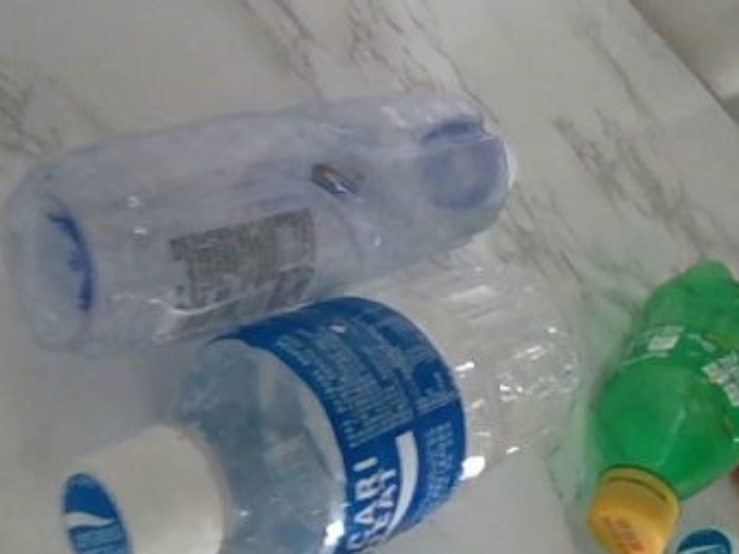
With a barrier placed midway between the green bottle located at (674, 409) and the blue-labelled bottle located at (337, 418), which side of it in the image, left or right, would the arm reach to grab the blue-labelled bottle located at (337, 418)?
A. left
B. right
A
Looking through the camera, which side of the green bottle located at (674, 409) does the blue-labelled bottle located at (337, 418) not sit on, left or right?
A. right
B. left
A
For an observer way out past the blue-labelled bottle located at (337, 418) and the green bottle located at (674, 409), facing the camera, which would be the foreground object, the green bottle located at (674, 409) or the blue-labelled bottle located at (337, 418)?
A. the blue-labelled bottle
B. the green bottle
B
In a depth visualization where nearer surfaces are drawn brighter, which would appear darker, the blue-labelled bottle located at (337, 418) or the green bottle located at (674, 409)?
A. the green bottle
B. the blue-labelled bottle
A
